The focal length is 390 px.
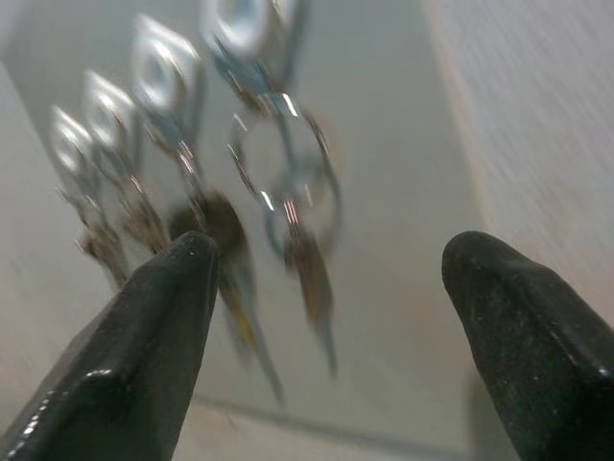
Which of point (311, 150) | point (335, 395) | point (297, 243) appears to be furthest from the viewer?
point (335, 395)

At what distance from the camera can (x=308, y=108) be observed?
142 millimetres

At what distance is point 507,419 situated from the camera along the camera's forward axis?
7.3 centimetres

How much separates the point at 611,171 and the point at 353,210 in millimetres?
77

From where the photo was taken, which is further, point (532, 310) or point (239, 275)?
point (239, 275)

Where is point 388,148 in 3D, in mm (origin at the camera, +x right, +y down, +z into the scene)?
(27, -26, 130)

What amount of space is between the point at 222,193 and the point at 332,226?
62mm

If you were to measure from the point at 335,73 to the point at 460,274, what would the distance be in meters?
0.079

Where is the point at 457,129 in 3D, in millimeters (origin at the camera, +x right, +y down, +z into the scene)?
(46, -30, 118)

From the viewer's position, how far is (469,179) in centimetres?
12.1

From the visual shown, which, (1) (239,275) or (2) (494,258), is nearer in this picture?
(2) (494,258)

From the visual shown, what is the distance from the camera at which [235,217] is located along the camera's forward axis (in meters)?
0.186

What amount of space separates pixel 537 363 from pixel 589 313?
1.2cm

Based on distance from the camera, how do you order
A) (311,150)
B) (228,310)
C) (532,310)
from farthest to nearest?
(228,310)
(311,150)
(532,310)

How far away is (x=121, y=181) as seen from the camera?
0.805ft

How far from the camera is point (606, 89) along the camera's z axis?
9.7cm

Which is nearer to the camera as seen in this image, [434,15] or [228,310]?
[434,15]

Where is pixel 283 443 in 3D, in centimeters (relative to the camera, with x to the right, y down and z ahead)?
(-1.5, 13.8, 24.6)

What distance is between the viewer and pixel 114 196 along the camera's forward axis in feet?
0.843

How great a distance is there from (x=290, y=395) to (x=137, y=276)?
0.170m

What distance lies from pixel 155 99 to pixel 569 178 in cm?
16.7

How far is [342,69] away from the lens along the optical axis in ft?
0.425

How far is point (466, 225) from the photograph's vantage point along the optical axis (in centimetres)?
12.6
